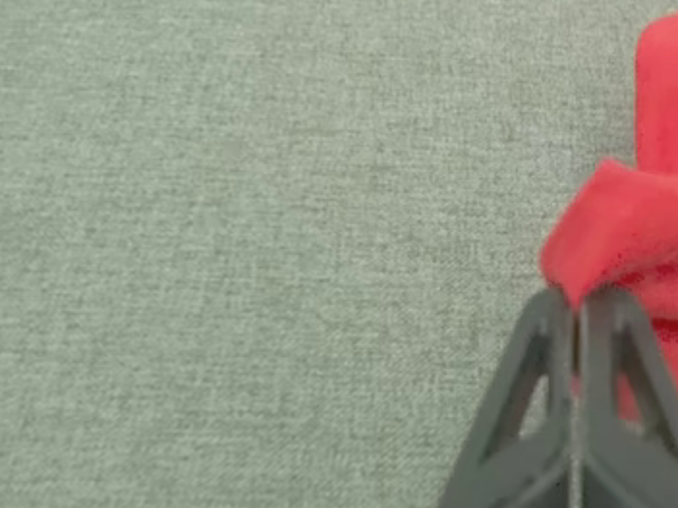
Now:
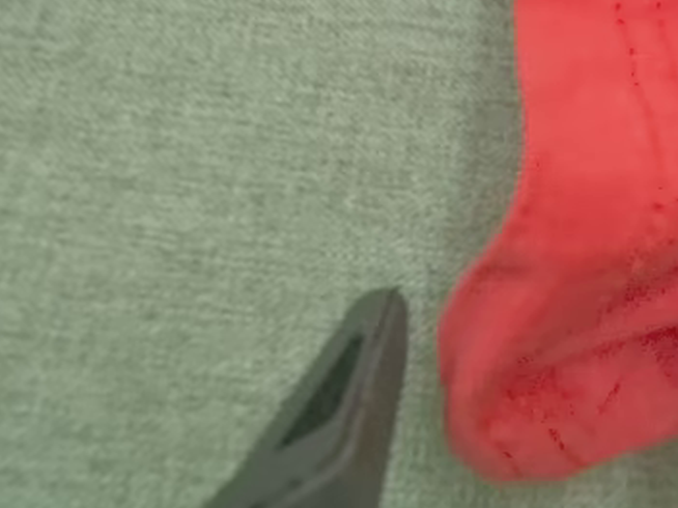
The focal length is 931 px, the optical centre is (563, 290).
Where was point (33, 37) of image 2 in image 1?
[279, 419]
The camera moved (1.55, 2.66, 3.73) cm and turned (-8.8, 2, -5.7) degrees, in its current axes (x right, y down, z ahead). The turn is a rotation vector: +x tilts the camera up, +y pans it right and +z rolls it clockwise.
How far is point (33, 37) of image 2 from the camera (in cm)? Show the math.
Same point in image 1: (279, 419)
Lens distortion: too large to triangulate
Estimated depth: about 12.4 cm
